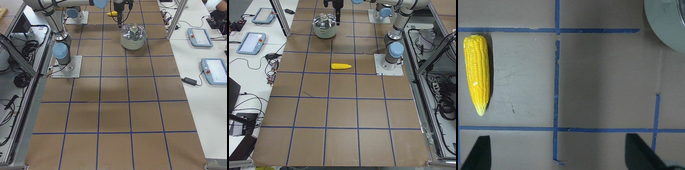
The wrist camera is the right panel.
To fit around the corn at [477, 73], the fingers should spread 5 centimeters.
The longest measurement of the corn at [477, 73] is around 18 centimeters.
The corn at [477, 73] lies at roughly 48 centimeters from the camera.
